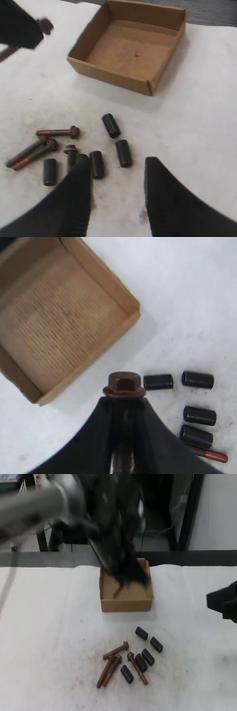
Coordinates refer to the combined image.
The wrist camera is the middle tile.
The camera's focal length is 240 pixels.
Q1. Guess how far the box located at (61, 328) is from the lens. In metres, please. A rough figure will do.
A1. Approximately 0.31 metres.

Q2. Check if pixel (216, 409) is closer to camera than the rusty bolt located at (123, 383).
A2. no

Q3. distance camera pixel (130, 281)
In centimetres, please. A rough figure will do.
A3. 32 centimetres or so.

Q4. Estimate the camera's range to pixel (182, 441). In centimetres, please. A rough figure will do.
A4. 29 centimetres from the camera.

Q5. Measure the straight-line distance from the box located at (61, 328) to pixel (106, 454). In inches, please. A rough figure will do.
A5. Roughly 10 inches.

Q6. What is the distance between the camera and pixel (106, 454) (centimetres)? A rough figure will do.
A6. Close to 8 centimetres.

